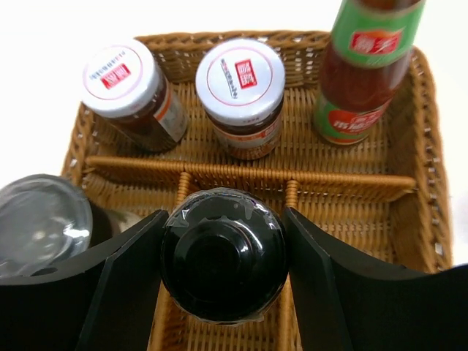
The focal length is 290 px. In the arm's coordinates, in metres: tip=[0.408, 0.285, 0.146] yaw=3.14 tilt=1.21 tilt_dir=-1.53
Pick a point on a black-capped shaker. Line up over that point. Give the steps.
Black-capped shaker: at (223, 263)
Spot straight below the gripper: (225, 215)
Offset right in the picture ≈ 0.005 m
Offset up in the picture ≈ -0.026 m
Picture right, in the arm's axes = (cos(yaw), sin(yaw)) = (cos(3.14), sin(3.14)) = (-1.000, 0.002)
Picture up, in the arm's axes = (-sin(yaw), cos(yaw)) = (-0.002, -1.000)
Move = offset right × picture right + offset up × picture up = 0.005 × (-1.000, 0.002) + (-0.026) × (-0.002, -1.000) = (-0.005, 0.026) m
Goal = tip + move = (0.408, 0.285) + (-0.005, 0.026) = (0.403, 0.311) m
Distance to move = √((-0.005)² + 0.026²) = 0.026 m
Lined up already (within 0.02 m)? 0.026 ≥ 0.02, so no
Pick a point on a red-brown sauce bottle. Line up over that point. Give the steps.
Red-brown sauce bottle: at (357, 80)
Spot straight below the gripper: (225, 215)
Offset right in the picture ≈ 0.076 m
Offset up in the picture ≈ 0.073 m
Picture right, in the arm's axes = (cos(yaw), sin(yaw)) = (cos(3.14), sin(3.14)) = (-1.000, 0.002)
Picture up, in the arm's axes = (-sin(yaw), cos(yaw)) = (-0.002, -1.000)
Move = offset right × picture right + offset up × picture up = 0.076 × (-1.000, 0.002) + 0.073 × (-0.002, -1.000) = (-0.076, -0.073) m
Goal = tip + move = (0.408, 0.285) + (-0.076, -0.073) = (0.332, 0.212) m
Distance to move = √((-0.076)² + (-0.073)²) = 0.105 m
Lined up already (within 0.02 m)? 0.105 ≥ 0.02, so no
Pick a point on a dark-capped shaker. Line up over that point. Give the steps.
Dark-capped shaker: at (39, 219)
Spot straight below the gripper: (225, 215)
Offset right in the picture ≈ -0.089 m
Offset up in the picture ≈ -0.002 m
Picture right, in the arm's axes = (cos(yaw), sin(yaw)) = (cos(3.14), sin(3.14)) = (-1.000, 0.002)
Picture up, in the arm's axes = (-sin(yaw), cos(yaw)) = (-0.002, -1.000)
Move = offset right × picture right + offset up × picture up = -0.089 × (-1.000, 0.002) + (-0.002) × (-0.002, -1.000) = (0.089, 0.002) m
Goal = tip + move = (0.408, 0.285) + (0.089, 0.002) = (0.497, 0.287) m
Distance to move = √(0.089² + 0.002²) = 0.089 m
Lined up already (within 0.02 m)? 0.089 ≥ 0.02, so no
